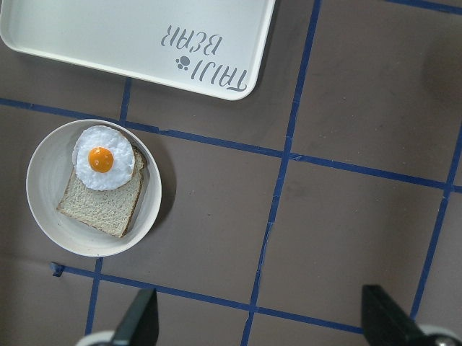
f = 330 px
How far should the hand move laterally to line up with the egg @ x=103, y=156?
left: 19.2 cm
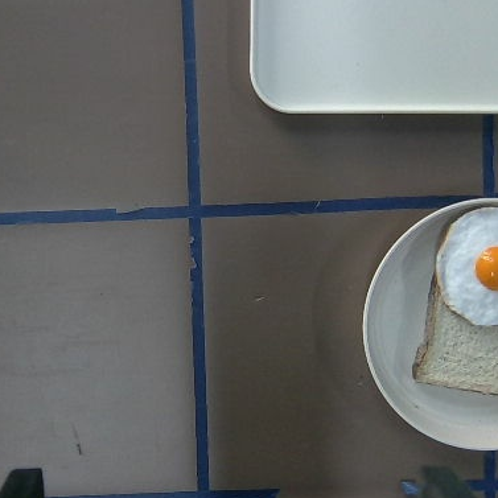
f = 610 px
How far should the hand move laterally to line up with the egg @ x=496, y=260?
right: 23.1 cm
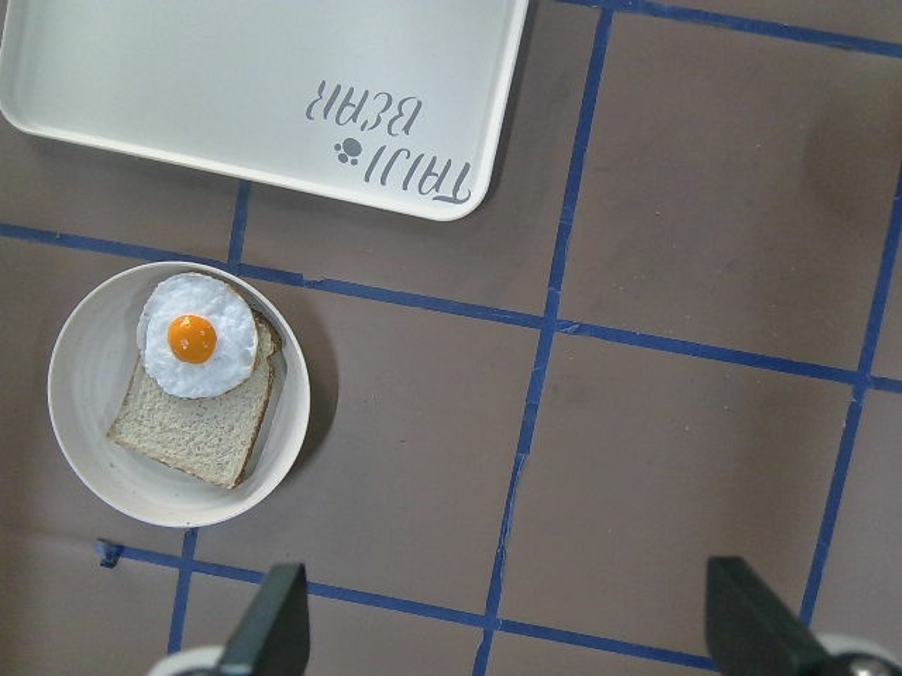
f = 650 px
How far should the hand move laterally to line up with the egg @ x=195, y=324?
left: 20.0 cm
